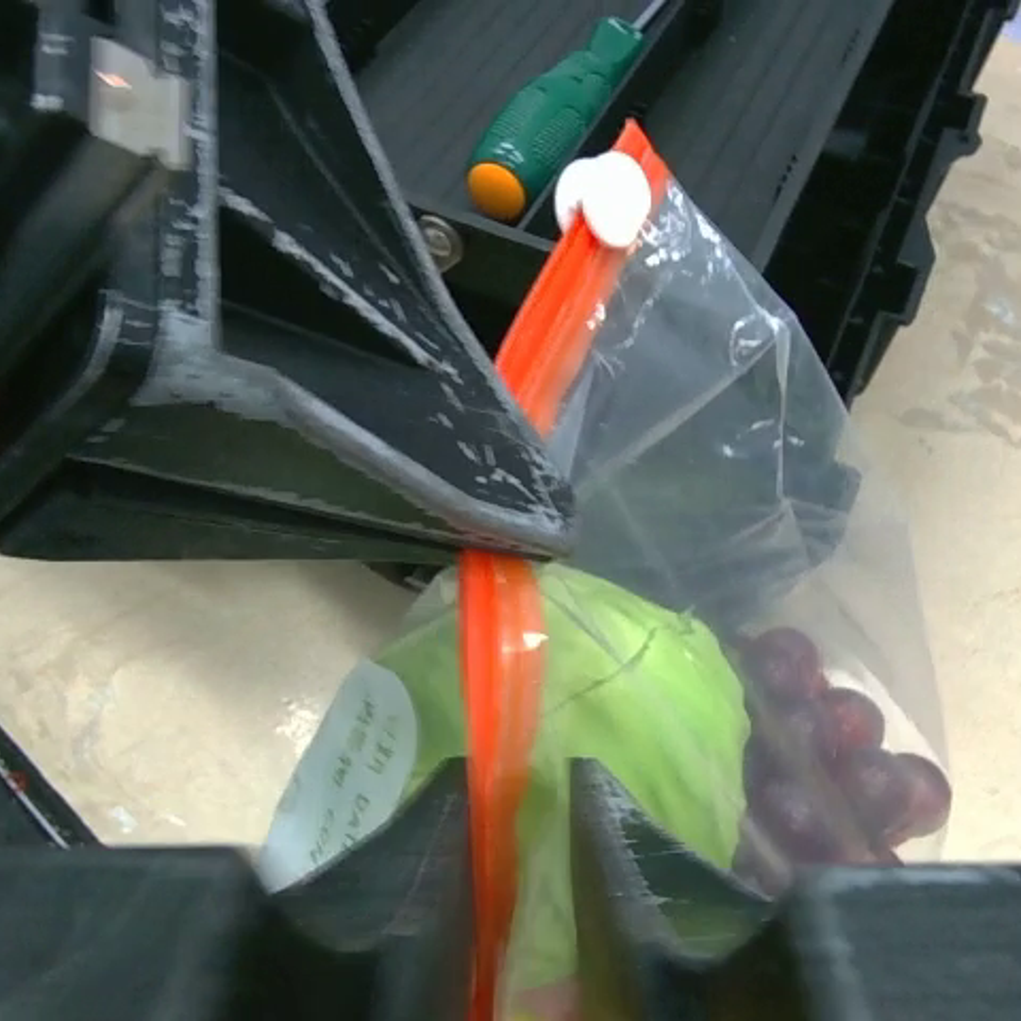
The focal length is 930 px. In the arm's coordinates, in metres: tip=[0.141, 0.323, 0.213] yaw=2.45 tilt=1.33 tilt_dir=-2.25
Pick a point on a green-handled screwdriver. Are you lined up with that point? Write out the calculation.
Green-handled screwdriver: pixel (526, 147)
Where the gripper would land if lowered vertically: (525, 750)
Gap right in the image ≈ 0.001 m
Gap up in the image ≈ 0.160 m
Image right, in the arm's axes = (cos(yaw), sin(yaw)) = (cos(2.45), sin(2.45)) = (-0.770, 0.638)
Image up, in the arm's axes = (-sin(yaw), cos(yaw)) = (-0.638, -0.770)
Move = gap right × image right + gap up × image up = 0.001 × (-0.770, 0.638) + 0.160 × (-0.638, -0.770) = (-0.103, -0.123) m
Target = tip + move = (0.141, 0.323) + (-0.103, -0.123) = (0.038, 0.200) m
Distance to move = √((-0.103)² + (-0.123)²) = 0.160 m
Lined up (within 0.02 m)? 0.160 ≥ 0.02, so no
